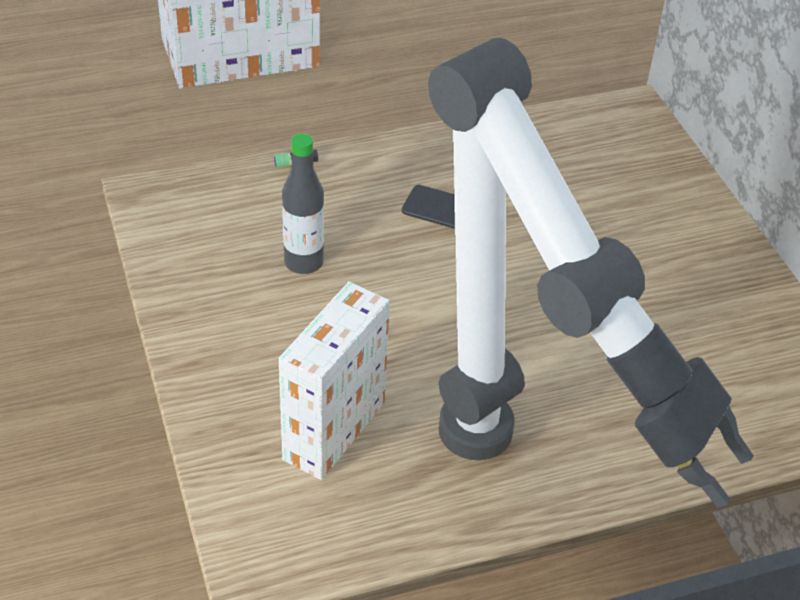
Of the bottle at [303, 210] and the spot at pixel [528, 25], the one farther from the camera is the spot at pixel [528, 25].
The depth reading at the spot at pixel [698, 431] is 1.34 m.
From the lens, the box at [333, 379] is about 1.60 m away.
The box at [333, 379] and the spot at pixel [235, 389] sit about 0.26 m from each other.
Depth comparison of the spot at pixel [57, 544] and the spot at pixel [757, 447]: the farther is the spot at pixel [57, 544].
